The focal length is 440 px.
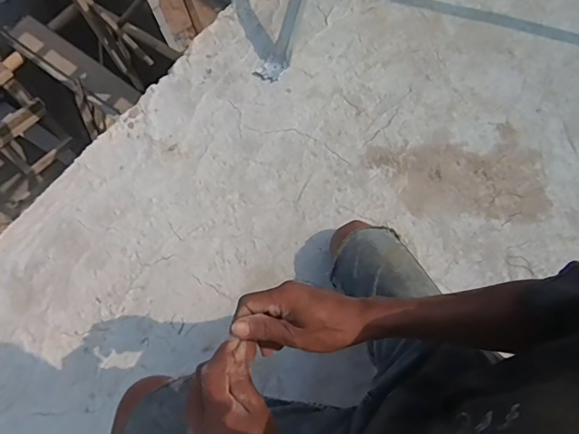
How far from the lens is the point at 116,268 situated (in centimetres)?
99.5

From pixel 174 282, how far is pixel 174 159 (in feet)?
0.962

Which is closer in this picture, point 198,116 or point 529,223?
point 529,223

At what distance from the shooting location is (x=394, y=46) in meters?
1.143

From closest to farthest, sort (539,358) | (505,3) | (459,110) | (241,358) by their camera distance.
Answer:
(539,358)
(241,358)
(459,110)
(505,3)

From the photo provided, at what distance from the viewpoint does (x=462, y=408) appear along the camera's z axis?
40.0 centimetres

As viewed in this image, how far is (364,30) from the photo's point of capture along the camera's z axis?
117.0 centimetres

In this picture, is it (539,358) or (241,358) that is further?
(241,358)

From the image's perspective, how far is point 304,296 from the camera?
0.430 meters

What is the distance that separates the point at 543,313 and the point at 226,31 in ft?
3.554

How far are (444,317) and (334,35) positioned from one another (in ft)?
3.107

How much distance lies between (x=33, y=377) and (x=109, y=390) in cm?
15.0

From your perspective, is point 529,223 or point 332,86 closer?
point 529,223

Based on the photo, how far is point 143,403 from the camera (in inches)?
24.14

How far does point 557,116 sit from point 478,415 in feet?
3.213

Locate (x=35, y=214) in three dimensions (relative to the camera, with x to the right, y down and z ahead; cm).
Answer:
(-55.7, -0.6, 104.5)

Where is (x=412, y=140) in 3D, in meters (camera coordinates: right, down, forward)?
(0.301, -0.188, 1.048)

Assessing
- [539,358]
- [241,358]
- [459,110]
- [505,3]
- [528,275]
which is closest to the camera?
[539,358]

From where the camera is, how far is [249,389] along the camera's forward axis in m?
0.420

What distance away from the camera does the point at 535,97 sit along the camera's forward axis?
108.2 centimetres

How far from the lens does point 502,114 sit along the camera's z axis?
105.7 centimetres

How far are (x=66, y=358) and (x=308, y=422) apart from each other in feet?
1.886

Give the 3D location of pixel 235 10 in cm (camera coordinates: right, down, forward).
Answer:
(-14.3, -55.8, 119.8)
